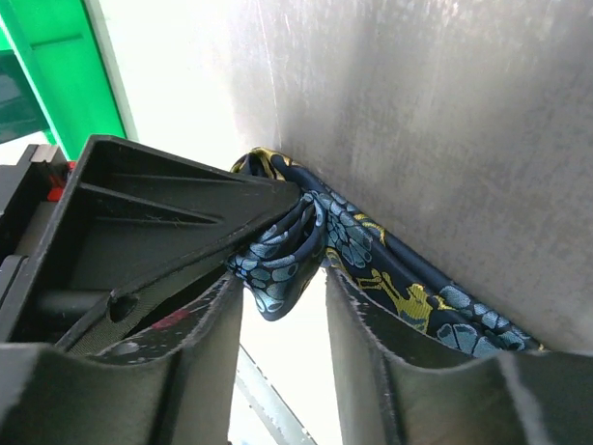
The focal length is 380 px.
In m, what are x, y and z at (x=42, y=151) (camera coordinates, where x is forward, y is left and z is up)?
(0.130, 0.088, 0.025)

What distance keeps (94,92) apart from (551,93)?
0.369 metres

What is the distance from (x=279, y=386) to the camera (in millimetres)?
333

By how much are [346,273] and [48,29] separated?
31.3 cm

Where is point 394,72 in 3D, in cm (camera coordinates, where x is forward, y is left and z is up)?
(10.2, -2.6, 4.0)

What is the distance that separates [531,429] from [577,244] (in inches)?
2.65

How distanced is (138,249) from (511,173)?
11.0 cm

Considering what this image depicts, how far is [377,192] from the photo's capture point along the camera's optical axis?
12.7 cm

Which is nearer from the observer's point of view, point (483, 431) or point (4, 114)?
point (483, 431)

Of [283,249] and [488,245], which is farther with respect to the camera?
[283,249]

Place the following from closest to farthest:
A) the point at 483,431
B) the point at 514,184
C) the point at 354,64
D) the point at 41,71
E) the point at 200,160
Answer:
the point at 483,431
the point at 514,184
the point at 354,64
the point at 200,160
the point at 41,71

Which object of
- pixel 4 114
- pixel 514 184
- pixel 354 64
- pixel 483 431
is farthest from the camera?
pixel 4 114

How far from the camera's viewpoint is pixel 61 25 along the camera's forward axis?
0.300 meters

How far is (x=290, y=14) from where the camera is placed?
0.124m

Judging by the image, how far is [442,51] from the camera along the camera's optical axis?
3.49 inches

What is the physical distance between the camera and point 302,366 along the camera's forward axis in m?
0.262

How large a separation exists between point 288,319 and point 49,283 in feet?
0.527

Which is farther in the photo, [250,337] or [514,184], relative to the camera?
[250,337]

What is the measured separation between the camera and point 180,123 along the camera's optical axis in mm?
250

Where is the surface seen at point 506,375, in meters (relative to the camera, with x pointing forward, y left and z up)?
(0.034, -0.019, -0.014)

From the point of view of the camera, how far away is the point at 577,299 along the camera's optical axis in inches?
3.46

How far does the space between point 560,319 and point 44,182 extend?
16.4 centimetres

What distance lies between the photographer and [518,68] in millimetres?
78
